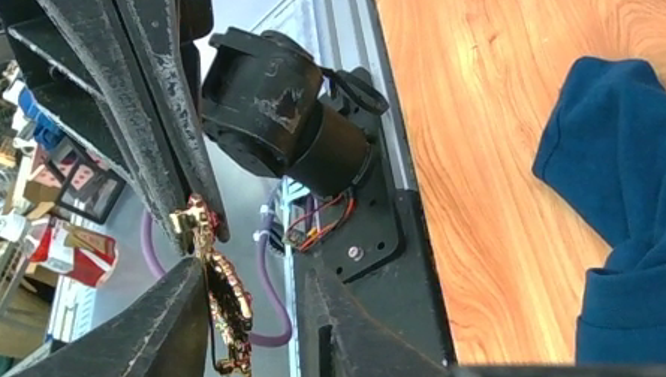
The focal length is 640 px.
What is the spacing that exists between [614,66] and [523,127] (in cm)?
6.9

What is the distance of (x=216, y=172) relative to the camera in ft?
2.268

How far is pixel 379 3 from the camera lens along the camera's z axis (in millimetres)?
615

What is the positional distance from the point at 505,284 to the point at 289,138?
0.540 ft

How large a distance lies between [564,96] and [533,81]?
43mm

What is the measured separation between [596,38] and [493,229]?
13.7 centimetres

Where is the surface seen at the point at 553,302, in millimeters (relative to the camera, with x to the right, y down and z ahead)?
(118, 62, 358)

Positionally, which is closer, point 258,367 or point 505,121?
point 505,121

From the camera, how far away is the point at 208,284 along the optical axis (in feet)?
0.442

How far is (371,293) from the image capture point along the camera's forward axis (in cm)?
45.3

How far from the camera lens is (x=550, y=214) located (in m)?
0.384

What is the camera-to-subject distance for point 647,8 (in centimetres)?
40.0

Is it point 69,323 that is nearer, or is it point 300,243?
point 300,243

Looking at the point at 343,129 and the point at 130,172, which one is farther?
the point at 343,129

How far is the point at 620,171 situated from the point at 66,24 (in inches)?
11.71

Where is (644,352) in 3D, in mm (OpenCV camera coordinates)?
(118, 62, 252)

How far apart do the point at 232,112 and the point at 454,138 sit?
0.159 meters

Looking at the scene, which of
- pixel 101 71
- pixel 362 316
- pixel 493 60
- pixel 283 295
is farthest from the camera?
pixel 283 295

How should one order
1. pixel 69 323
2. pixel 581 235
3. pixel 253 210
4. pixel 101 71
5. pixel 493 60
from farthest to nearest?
1. pixel 69 323
2. pixel 253 210
3. pixel 493 60
4. pixel 581 235
5. pixel 101 71

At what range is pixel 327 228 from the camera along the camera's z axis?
0.508 m

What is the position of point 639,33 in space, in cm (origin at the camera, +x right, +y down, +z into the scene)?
(18.1, -9.2, 39.5)

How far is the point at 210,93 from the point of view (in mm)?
428

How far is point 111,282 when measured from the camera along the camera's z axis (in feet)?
2.493
